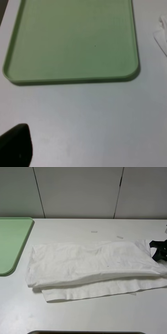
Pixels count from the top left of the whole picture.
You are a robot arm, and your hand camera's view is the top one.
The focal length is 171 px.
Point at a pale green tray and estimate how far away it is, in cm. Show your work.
Pixel: (70, 38)
Edge pixels: (9, 42), (136, 42)
Size in pixels = 136 - 9 = 127 px
Physical size ~ 27.4 cm
Depth = focal length * physical size / size in pixels = 171 * 27.4 / 127 = 36.9 cm
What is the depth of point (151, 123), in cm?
29.4
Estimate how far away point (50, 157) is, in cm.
27.9
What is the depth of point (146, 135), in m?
0.286
